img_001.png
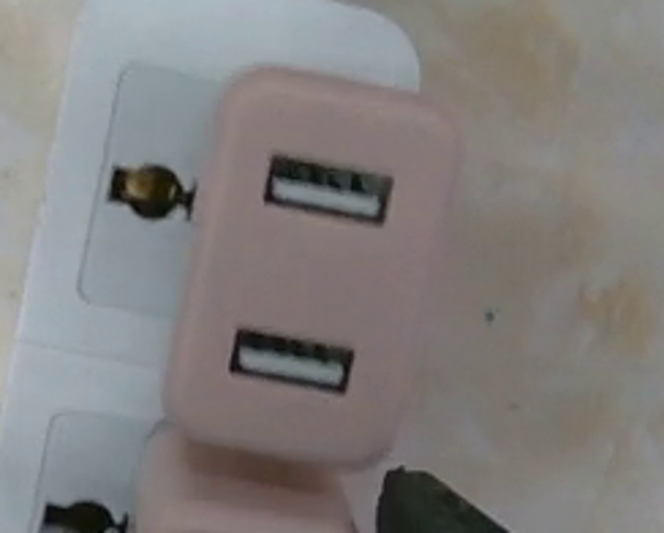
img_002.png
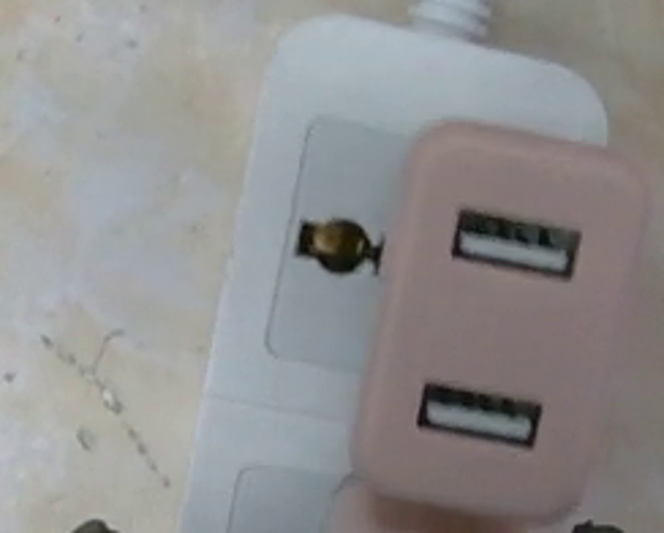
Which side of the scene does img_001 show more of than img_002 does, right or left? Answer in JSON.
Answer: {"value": "right"}
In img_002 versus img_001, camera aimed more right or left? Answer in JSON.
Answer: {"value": "left"}
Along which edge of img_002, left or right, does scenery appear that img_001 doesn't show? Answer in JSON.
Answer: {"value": "left"}
